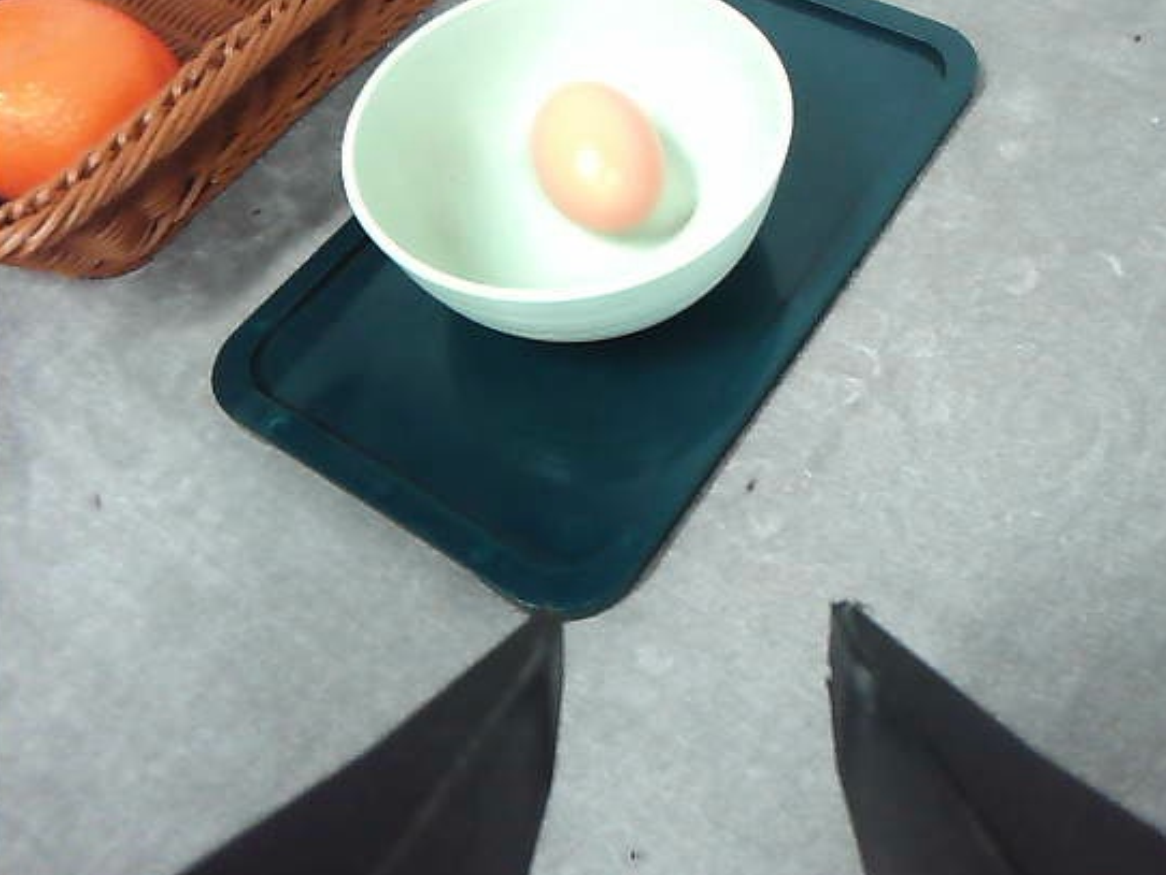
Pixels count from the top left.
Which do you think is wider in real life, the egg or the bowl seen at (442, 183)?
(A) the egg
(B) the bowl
(B)
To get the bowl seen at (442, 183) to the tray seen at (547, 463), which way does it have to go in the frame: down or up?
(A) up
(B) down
(B)
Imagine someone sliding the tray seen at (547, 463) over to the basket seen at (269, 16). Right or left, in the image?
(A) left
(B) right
(A)
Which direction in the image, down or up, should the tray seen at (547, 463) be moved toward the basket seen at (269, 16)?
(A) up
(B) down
(A)
